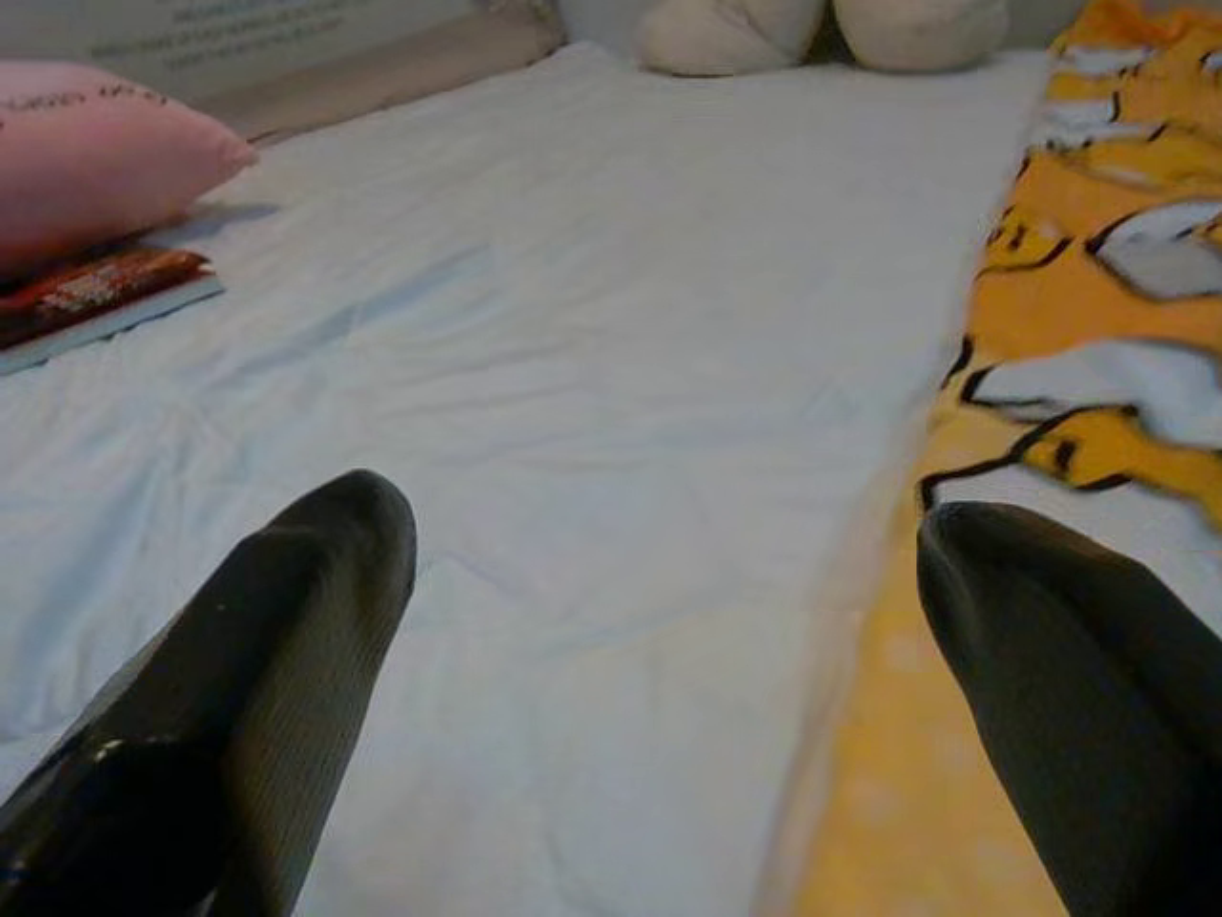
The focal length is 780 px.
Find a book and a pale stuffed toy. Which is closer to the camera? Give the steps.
Book: pixel (90, 297), depth: about 52.4 cm
Pale stuffed toy: pixel (690, 37), depth: about 99.9 cm
Compare the depths: 52.4 < 99.9
Closer: book
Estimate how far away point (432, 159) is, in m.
0.790
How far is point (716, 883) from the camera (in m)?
0.193
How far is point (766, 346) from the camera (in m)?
0.407
